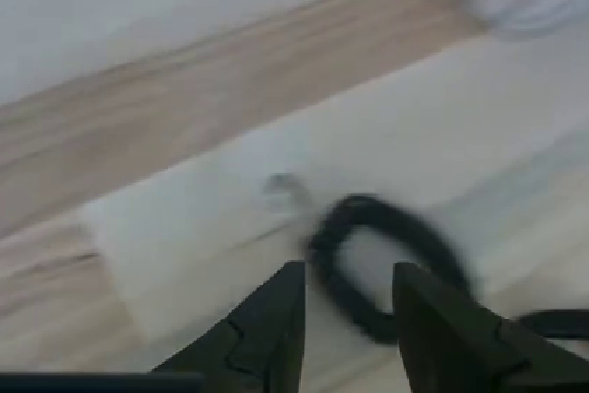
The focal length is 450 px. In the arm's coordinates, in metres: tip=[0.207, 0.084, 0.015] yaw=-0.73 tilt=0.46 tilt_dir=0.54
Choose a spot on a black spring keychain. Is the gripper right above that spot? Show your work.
Black spring keychain: at (361, 210)
Where the gripper would land: (327, 275)
Gap right in the picture ≈ 0.011 m
Gap up in the picture ≈ 0.021 m
Picture right, in the arm's axes = (cos(yaw), sin(yaw)) = (cos(-0.73), sin(-0.73)) = (0.745, -0.667)
Picture up, in the arm's axes = (-sin(yaw), cos(yaw)) = (0.667, 0.745)
Move = gap right × picture right + gap up × picture up = 0.011 × (0.745, -0.667) + 0.021 × (0.667, 0.745) = (0.022, 0.008) m
Goal = tip + move = (0.207, 0.084) + (0.022, 0.008) = (0.229, 0.092) m
Distance to move = √(0.022² + 0.008²) = 0.023 m
Lined up (within 0.02 m)? 0.023 ≥ 0.02, so no
